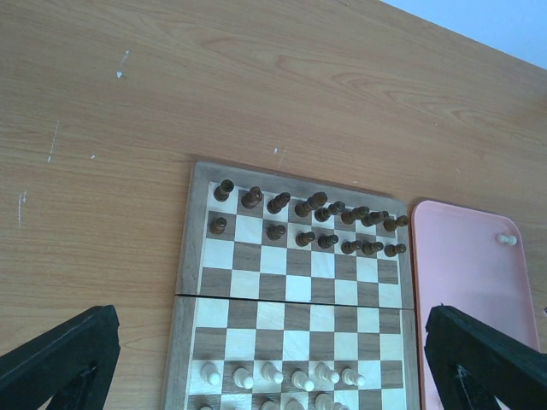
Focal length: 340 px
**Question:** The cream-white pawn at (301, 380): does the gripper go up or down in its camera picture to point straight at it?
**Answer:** Down

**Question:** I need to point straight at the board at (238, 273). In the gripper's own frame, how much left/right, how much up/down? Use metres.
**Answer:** 0.036 metres to the left; 0.139 metres down

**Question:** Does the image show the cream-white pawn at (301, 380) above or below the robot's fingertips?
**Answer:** Below

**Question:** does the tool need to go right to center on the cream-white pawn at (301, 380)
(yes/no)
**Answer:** Yes

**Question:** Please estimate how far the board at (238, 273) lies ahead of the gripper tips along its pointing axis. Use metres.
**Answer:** 0.216 metres

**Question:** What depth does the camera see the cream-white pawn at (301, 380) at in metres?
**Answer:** 0.334 metres

